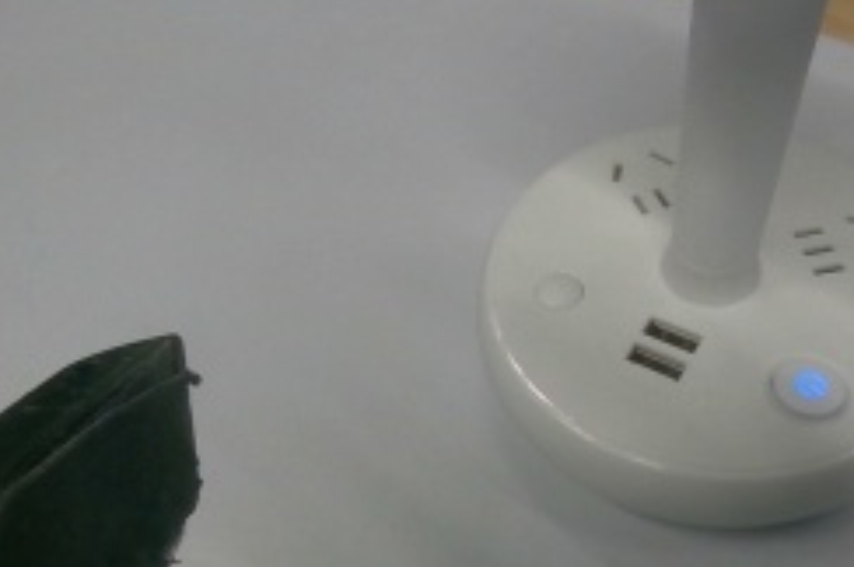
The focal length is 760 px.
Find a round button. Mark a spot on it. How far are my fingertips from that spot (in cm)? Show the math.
Where the fingertips would meet: pixel (545, 365), depth ≈ 11.2 cm
Round button: pixel (810, 383), depth ≈ 16.8 cm
Forward = object depth - fingertip depth = 16.8 - 11.2 = 5.6 cm
Right of the fingertips ≈ 6.3 cm
Down from the fingertips ≈ 0.7 cm
Total distance = sqrt(forward^2 + right^2 + down^2) = sqrt(5.6^2 + 6.3^2 + 0.7^2) = 8.5 cm
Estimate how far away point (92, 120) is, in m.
0.309
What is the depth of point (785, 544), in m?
0.178
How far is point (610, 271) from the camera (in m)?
0.194
